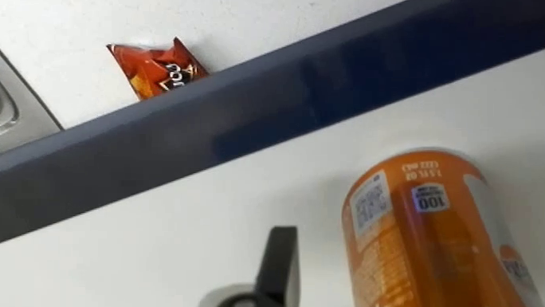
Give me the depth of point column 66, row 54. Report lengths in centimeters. 90.0
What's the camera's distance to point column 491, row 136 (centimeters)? 19.7
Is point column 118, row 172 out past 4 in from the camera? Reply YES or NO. YES.
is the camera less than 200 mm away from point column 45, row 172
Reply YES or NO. NO.
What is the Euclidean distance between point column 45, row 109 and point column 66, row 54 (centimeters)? 10.6
